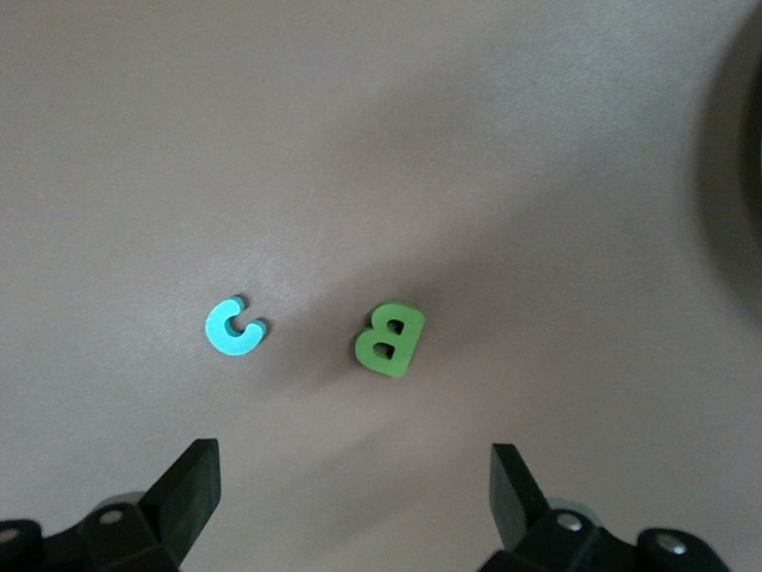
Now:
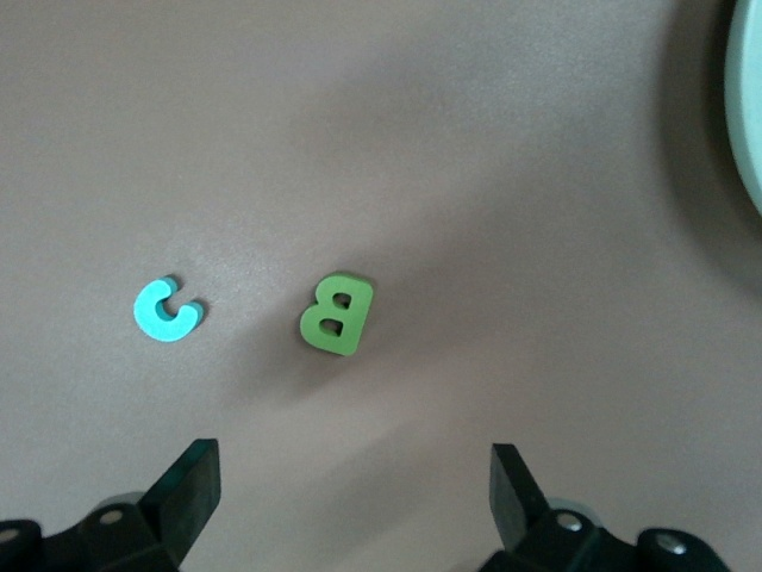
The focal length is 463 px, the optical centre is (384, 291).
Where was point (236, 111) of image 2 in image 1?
[309, 149]
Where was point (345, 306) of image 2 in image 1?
[398, 332]
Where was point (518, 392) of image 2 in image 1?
[550, 418]
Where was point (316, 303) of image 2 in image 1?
[371, 327]
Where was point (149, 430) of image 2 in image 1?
[208, 435]
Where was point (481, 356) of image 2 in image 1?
[518, 383]
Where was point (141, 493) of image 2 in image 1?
on the gripper
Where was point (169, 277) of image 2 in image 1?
[238, 296]
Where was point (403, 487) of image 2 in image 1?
[438, 501]
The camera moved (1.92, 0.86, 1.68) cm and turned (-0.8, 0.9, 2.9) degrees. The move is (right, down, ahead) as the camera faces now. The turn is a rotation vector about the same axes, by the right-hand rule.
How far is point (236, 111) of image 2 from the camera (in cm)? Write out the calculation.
Same point in image 1: (309, 149)
Lens distortion: small
Corrected for the turn = (309, 149) rotated by (0.8, -0.9, -2.9) degrees = (294, 146)
Disparity in x = 294 − 236 = 58 px
Pixels from centre = 294 − 384 = -90 px
Depth = (focal length × move right − pixels from centre × move ahead) ÷ disparity = (463 × 1.92 − (-90) × 1.68) ÷ 58 = (888.96 − (-151.2)) ÷ 58 = 1040.16 ÷ 58 = 17.9 cm
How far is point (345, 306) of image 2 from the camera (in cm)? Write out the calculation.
Same point in image 1: (398, 332)
Lens distortion: small
Corrected for the turn = (398, 332) rotated by (0.8, -0.9, -2.9) degrees = (393, 325)
Disparity in x = 393 − 345 = 48 px
Pixels from centre = 393 − 384 = 9 px
Depth = (focal length × move right − pixels from centre × move ahead) ÷ disparity = (463 × 1.92 − 9 × 1.68) ÷ 48 = (888.96 − 15.12) ÷ 48 = 873.84 ÷ 48 = 18.2 cm
